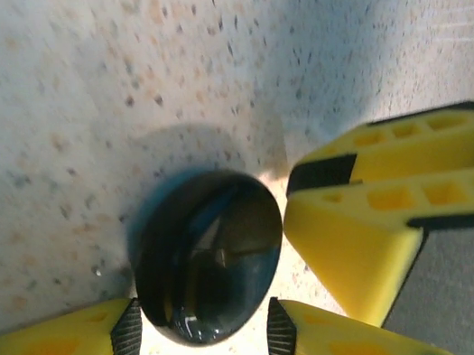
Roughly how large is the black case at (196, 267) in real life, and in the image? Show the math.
Real size ≈ 4.6 cm
Edges: (158, 326), (256, 180)
Apparent size = √((256 − 158)² + (326 − 180)²) = 176 px
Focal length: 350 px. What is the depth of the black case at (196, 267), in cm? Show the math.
Depth = focal length × real size ÷ apparent size = 350 × 4.6 ÷ 176 = 9.1 cm
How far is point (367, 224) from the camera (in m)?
0.08
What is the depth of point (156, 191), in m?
0.09
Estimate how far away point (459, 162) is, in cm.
10.8
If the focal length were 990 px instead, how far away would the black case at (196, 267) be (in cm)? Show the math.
Depth = focal length × real size ÷ apparent size = 990 × 4.6 ÷ 176 = 25.9 cm
